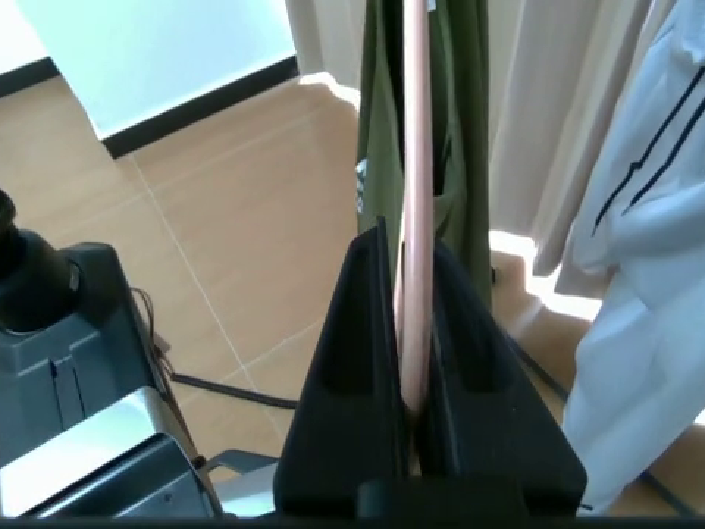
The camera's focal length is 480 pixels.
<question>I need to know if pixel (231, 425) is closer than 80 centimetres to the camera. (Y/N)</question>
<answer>N</answer>
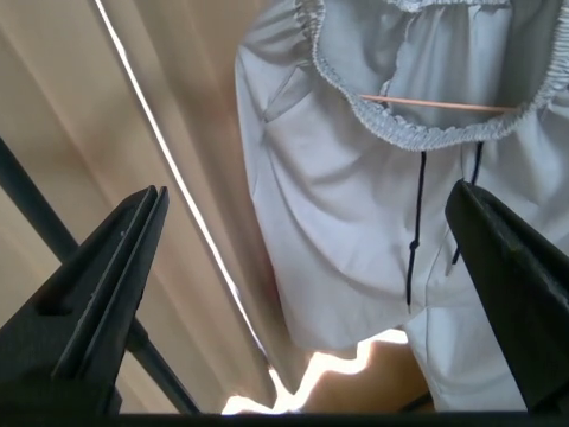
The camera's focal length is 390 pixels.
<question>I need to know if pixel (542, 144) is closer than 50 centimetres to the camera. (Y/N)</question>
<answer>Y</answer>
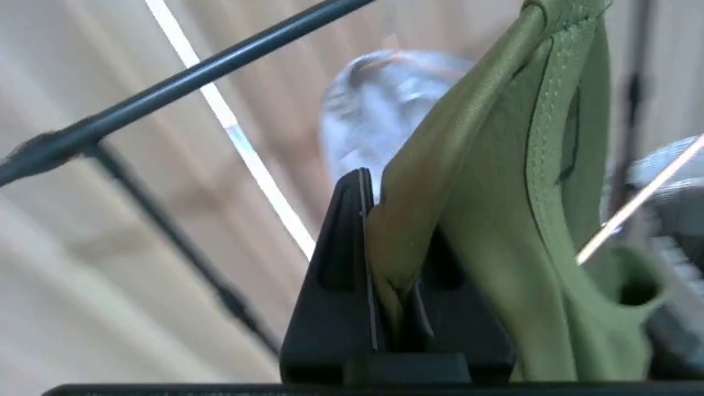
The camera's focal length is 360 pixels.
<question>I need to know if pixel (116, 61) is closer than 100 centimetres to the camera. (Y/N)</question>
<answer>Y</answer>
